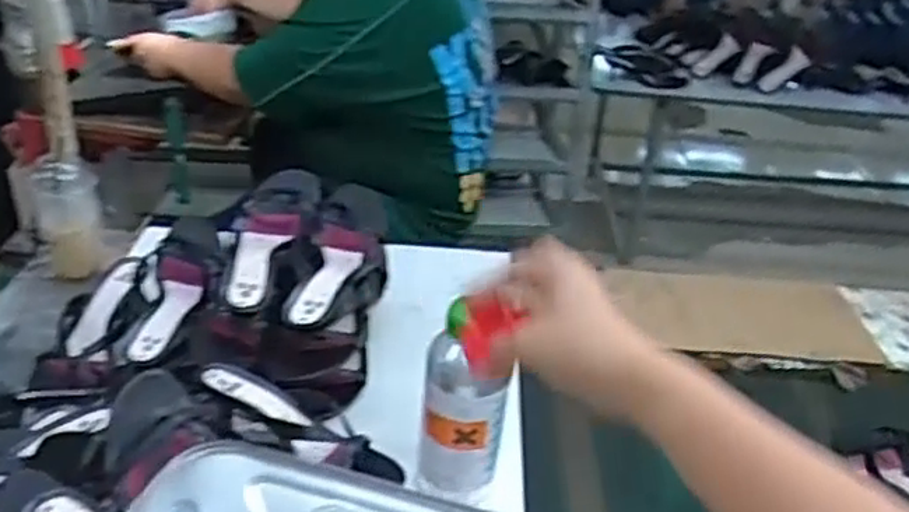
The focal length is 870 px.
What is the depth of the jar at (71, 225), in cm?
129.4
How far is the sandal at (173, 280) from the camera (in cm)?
111.8
